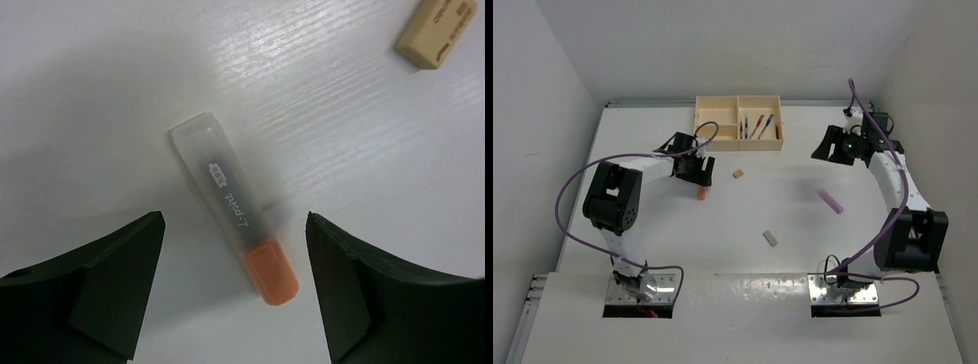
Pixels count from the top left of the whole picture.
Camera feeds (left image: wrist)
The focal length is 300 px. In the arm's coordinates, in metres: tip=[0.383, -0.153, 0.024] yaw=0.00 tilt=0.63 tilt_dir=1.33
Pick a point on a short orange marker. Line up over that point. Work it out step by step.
Short orange marker: at (235, 208)
Going straight down, the gripper lands at: (230, 212)
Offset right in the picture ≈ 0.003 m
Offset up in the picture ≈ 0.001 m
Picture right, in the arm's axes = (cos(yaw), sin(yaw)) = (cos(0.00), sin(0.00)) = (1.000, 0.000)
Picture up, in the arm's axes = (-sin(yaw), cos(yaw)) = (0.000, 1.000)
Move = offset right × picture right + offset up × picture up = 0.003 × (1.000, 0.000) + 0.001 × (0.000, 1.000) = (0.003, 0.001) m
Goal = tip + move = (0.383, -0.153) + (0.003, 0.001) = (0.386, -0.152) m
Length of the move = √(0.003² + 0.001²) = 0.003 m
Lined up before moving (within 0.02 m)? 0.003 < 0.02, so yes
